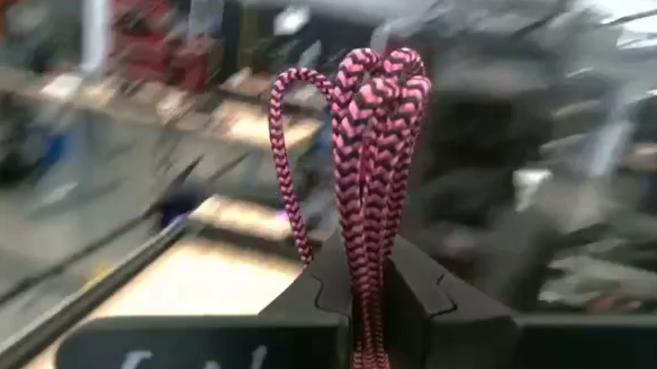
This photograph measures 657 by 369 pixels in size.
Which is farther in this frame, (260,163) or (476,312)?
(260,163)

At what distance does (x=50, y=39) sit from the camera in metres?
2.152

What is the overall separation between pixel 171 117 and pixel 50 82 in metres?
0.811

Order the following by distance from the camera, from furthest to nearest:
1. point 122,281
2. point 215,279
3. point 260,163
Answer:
point 260,163 > point 215,279 > point 122,281

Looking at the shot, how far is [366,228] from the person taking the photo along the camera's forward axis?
74 millimetres

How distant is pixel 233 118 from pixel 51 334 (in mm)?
1815

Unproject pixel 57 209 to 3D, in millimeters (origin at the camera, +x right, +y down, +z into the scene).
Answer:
(-1724, 161, 2317)

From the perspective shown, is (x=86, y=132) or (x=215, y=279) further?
(x=86, y=132)

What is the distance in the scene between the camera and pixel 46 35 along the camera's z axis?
7.040ft

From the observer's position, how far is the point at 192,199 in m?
1.252

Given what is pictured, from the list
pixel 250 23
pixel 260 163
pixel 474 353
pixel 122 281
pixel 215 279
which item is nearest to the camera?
pixel 474 353

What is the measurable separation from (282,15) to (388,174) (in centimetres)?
337.5

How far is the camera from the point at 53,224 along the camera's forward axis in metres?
2.160

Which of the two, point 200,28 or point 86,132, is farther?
point 200,28

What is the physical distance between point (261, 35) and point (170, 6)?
0.835 meters

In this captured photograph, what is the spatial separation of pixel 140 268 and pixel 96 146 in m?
2.566

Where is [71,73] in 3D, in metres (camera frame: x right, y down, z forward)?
(-1.594, -0.687, 2.248)

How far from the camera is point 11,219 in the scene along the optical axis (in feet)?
6.893

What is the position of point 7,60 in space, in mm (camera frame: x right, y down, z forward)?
(-1839, -712, 2081)

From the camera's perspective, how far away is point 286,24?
10.199 feet

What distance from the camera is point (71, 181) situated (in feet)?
8.884

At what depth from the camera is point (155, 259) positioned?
1.873 feet

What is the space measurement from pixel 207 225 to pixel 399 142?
66.4 cm
